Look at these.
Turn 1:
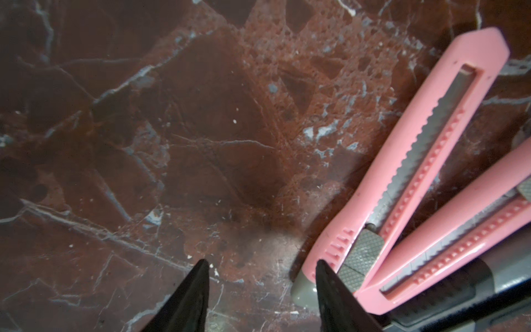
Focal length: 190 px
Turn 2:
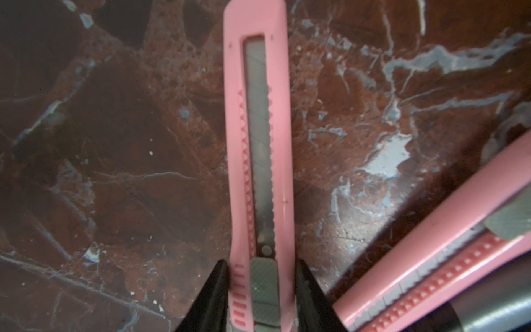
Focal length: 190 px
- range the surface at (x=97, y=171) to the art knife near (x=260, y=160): 9 cm
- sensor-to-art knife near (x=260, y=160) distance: 9 cm
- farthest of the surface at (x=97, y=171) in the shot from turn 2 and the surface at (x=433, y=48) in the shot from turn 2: the surface at (x=97, y=171) in the shot from turn 2
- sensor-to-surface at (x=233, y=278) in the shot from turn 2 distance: 9 cm
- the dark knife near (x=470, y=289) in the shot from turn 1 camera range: 10 cm
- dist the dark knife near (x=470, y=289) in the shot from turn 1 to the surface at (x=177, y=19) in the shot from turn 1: 21 cm
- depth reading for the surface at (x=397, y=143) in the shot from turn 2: 8 cm
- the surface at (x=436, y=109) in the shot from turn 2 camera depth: 8 cm
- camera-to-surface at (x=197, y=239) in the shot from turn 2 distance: 10 cm
